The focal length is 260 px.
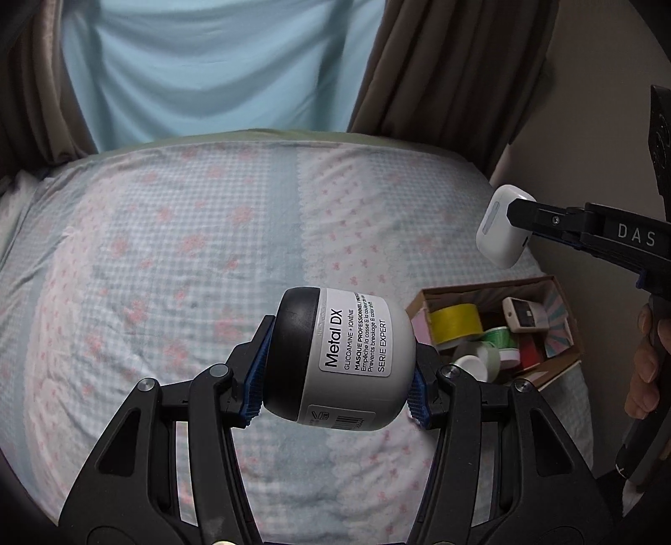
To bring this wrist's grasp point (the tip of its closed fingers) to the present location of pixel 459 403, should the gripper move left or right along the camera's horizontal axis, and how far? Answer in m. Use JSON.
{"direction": "right", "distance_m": 0.035}

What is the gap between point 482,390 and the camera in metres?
0.07

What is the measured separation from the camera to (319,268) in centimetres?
42.4

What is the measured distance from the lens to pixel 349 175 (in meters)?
0.58

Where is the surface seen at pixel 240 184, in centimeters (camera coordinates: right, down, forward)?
(-20.3, -15.4, 51.1)

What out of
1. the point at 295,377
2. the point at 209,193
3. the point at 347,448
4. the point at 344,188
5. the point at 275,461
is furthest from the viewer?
the point at 344,188

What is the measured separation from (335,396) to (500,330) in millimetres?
366

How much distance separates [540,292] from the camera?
387 millimetres

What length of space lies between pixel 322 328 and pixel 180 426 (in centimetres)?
32.2

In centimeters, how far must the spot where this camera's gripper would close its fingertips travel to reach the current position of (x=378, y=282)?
30.0

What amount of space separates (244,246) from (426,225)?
0.36m

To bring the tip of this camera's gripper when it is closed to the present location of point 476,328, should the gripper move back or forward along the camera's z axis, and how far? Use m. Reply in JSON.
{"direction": "forward", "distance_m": 0.161}

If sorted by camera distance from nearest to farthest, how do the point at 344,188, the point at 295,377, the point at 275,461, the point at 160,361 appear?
the point at 295,377 < the point at 275,461 < the point at 160,361 < the point at 344,188

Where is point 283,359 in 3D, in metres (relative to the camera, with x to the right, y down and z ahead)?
(-0.016, 0.031, 0.073)

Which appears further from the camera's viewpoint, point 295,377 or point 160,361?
point 160,361

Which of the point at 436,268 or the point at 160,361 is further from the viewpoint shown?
the point at 436,268

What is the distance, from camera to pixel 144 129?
2.369ft

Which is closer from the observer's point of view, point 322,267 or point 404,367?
point 404,367

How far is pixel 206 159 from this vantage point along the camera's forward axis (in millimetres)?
544

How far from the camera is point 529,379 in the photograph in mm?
273

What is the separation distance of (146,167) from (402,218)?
0.65 meters

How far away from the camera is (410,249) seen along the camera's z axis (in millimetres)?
473

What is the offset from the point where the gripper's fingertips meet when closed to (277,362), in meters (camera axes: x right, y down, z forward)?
(-0.018, -0.002, -0.057)

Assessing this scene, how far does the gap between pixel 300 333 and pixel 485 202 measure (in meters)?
0.71

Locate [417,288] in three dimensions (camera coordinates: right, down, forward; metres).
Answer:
(0.139, 0.055, 0.424)

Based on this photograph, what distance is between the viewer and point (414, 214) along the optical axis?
1.752 ft

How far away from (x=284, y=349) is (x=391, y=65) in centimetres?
78.1
